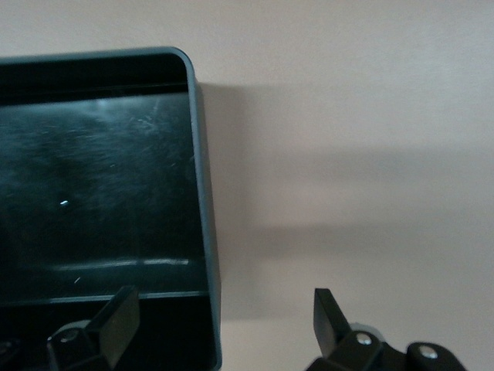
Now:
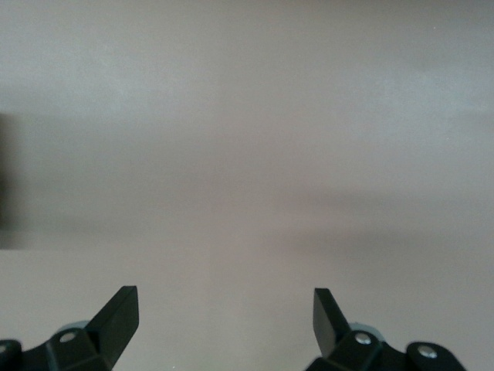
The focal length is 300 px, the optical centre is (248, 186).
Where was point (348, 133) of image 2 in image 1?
[356, 136]
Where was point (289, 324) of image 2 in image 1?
out of view
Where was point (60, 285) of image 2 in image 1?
out of view
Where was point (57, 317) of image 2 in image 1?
out of view
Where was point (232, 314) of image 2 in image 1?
out of view
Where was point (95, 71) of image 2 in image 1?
out of view
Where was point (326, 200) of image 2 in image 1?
[323, 256]
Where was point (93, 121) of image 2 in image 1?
out of view
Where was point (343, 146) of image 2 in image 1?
[348, 161]
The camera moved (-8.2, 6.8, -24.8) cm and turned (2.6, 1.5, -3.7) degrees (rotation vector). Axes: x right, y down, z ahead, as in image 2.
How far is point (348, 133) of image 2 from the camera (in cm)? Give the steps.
Same point in image 1: (356, 136)
Lens distortion: small
Corrected for the turn = (356, 136) rotated by (-2.6, -1.5, 3.7) degrees = (349, 157)
Disparity in y = 157 − 133 = 24 px
Pixels from centre = 157 − 186 = -29 px
Depth = (focal length × move down − pixels from centre × move ahead) ÷ disparity = (300 × 6.8 − (-29) × (-24.8)) ÷ 24 = (2040 − 719.2) ÷ 24 = 1320.8 ÷ 24 = 55.0 cm
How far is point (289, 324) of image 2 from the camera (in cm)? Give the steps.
Same point in image 1: out of view, so can't triangulate
Depth by eye ≈ 61.3 cm
